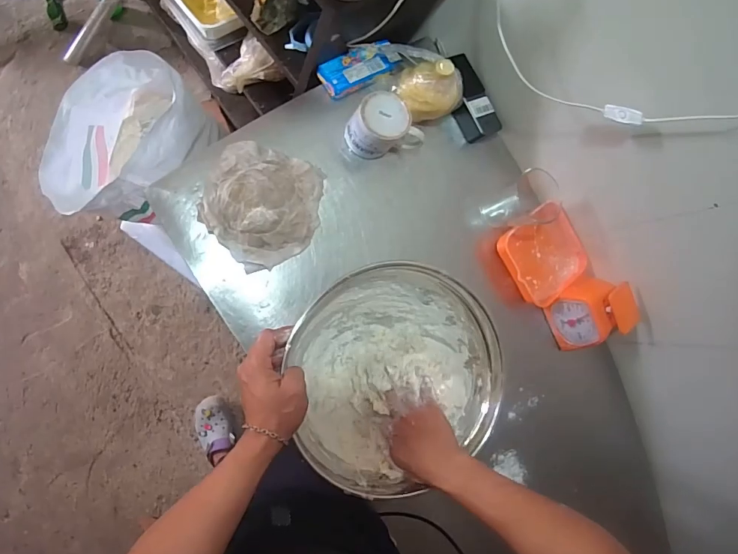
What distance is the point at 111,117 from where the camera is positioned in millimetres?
842

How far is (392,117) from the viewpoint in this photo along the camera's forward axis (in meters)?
0.667

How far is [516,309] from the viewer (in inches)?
32.87

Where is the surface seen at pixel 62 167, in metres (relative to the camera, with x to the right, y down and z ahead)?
(-0.593, -0.225, 0.740)

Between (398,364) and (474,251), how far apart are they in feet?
0.908

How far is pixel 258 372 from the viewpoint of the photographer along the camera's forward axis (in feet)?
1.651

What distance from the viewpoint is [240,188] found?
26.66 inches

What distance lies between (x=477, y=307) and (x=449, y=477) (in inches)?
9.21

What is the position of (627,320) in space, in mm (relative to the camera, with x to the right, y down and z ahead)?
(457, 69, 716)

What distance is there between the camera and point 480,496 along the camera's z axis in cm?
49.5

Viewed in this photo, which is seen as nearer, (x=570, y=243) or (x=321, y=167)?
(x=321, y=167)

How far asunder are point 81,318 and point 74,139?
72.4 cm

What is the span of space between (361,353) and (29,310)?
1.193 m

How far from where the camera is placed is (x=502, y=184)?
0.841 meters

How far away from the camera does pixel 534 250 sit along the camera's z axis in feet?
2.758

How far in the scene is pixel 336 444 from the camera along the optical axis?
645mm

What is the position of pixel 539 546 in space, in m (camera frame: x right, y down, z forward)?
(0.195, 0.289, 0.417)

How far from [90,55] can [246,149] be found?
3.849 ft

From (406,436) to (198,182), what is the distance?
487mm
